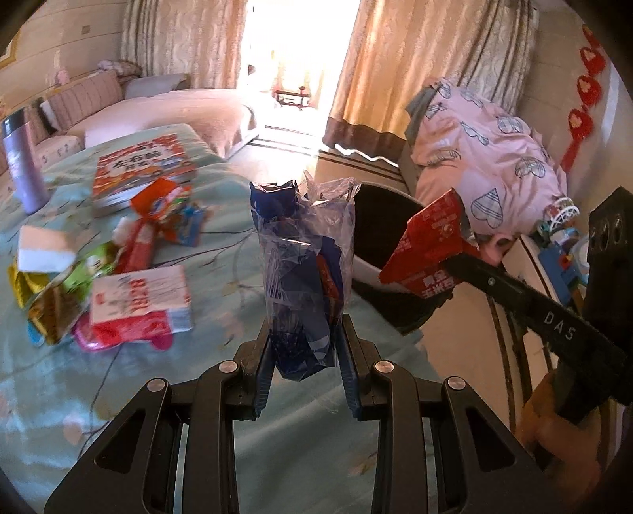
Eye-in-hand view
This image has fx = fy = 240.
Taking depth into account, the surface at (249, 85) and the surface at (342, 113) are 74.4 inches apart.
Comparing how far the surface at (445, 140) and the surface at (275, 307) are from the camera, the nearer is the surface at (275, 307).
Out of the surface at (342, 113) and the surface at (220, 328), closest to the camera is the surface at (220, 328).
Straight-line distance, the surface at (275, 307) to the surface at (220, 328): 4.5 inches.
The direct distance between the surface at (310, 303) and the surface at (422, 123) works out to 63.5 inches.
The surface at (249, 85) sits 102.3 inches from the camera.
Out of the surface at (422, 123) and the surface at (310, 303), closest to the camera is the surface at (310, 303).
